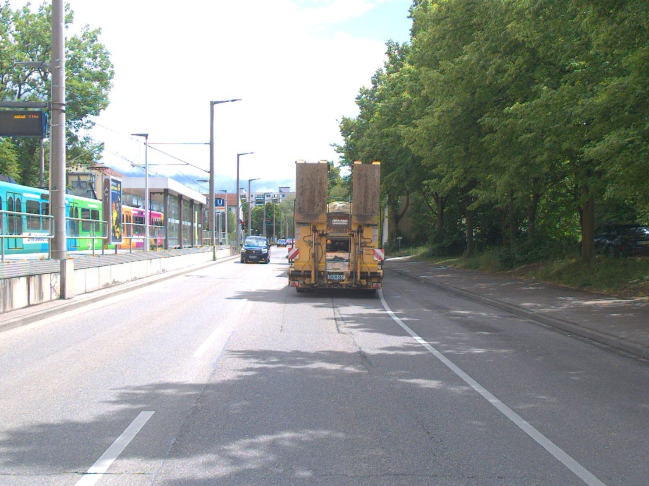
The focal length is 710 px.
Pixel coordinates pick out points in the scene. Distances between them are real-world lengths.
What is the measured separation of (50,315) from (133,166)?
3211 cm

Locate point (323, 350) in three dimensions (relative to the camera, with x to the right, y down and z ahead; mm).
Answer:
(-13, 1427, 9899)

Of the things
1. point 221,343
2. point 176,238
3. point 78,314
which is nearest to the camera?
point 221,343

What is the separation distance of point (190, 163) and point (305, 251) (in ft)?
90.3

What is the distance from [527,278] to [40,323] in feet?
54.9

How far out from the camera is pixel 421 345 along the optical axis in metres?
10.6

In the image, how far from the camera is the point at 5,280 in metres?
12.5

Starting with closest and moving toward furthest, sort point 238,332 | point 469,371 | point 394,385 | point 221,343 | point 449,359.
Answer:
point 394,385 < point 469,371 < point 449,359 < point 221,343 < point 238,332

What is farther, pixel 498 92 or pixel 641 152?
pixel 498 92

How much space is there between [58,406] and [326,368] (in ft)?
10.3

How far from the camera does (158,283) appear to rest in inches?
905

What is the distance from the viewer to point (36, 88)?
52.6 m

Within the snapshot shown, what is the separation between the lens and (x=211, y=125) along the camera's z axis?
44.1 meters

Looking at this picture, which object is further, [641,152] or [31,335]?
[641,152]

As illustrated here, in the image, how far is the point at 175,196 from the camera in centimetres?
3090

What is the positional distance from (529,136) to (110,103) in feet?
124

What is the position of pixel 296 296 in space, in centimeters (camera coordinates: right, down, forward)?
(-75, 136, 1884)

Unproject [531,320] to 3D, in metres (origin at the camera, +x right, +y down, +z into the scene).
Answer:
(4.16, 1.48, 14.23)

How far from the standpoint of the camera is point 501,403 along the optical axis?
22.0 ft

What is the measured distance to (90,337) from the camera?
10616mm

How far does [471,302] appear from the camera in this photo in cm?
1818

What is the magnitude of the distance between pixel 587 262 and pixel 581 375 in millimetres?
15239

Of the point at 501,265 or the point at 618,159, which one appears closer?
the point at 618,159
